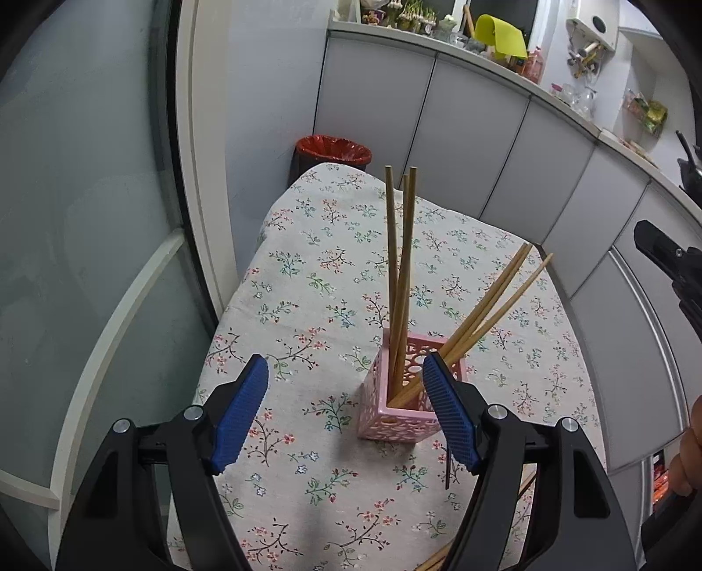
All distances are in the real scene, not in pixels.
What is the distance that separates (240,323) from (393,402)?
0.19m

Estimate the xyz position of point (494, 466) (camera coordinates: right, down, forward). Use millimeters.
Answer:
(37, 44, 49)

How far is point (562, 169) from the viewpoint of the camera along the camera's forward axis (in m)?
0.80

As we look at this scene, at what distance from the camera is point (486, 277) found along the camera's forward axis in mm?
452

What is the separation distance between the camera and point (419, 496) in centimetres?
20.6

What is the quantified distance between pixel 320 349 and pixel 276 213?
23.3 cm

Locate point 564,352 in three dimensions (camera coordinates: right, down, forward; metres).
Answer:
(0.394, 0.111, 0.362)

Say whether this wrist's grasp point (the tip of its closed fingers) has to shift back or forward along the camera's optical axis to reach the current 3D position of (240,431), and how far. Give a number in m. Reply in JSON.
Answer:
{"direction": "back", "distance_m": 0.053}

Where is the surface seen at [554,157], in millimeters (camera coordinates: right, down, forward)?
(879, -561, 782)

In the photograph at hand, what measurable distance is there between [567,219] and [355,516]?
1.35 meters

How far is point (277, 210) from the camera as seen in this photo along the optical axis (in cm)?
41.7

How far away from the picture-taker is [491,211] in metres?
1.06

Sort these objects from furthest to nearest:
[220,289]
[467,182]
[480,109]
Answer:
1. [467,182]
2. [480,109]
3. [220,289]

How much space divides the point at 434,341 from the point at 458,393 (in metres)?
0.15

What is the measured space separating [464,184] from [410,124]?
1.105 ft

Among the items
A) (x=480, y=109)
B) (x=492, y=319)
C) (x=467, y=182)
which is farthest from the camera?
(x=467, y=182)

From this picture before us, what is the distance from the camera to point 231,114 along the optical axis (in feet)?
1.28

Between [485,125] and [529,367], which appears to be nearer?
[529,367]

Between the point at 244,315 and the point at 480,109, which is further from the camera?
the point at 480,109

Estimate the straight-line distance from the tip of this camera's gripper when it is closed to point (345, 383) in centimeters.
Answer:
16.9

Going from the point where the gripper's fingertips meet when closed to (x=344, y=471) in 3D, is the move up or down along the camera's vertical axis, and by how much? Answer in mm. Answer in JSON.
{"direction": "down", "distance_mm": 139}

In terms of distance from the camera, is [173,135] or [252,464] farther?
[252,464]

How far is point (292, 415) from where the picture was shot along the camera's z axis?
25.0cm

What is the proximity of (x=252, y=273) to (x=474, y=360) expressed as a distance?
32.0 centimetres

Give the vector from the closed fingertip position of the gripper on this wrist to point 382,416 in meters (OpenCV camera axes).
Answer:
(0.028, 0.062, 0.060)

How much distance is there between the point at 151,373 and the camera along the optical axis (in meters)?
0.20

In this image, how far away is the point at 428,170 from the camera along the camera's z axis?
3.240ft
